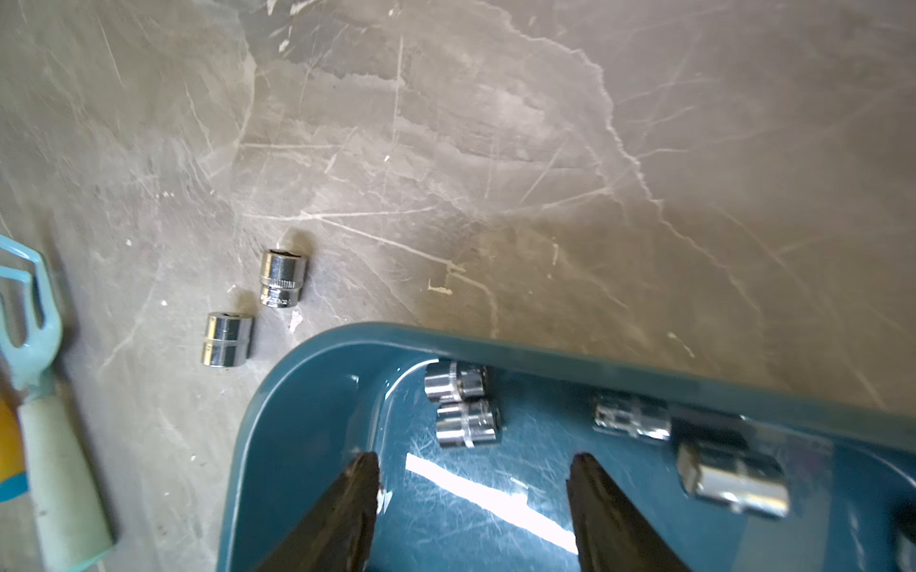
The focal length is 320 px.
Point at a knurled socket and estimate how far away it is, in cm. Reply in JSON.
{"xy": [283, 277], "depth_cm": 16.1}
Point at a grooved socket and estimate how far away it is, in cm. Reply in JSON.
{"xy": [227, 339], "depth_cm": 16.9}
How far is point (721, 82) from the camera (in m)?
0.131
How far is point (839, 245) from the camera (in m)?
0.119
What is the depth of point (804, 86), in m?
0.124
